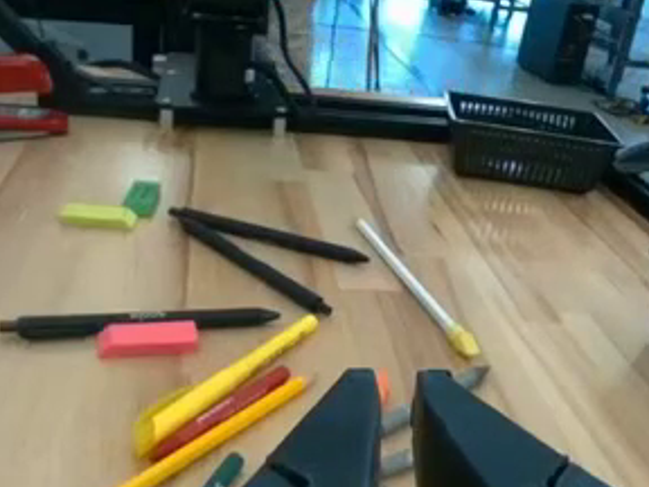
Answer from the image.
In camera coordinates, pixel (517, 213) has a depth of 61.0 cm.
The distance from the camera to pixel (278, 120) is 70.8 cm.
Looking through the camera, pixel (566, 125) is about 73.2 cm away.
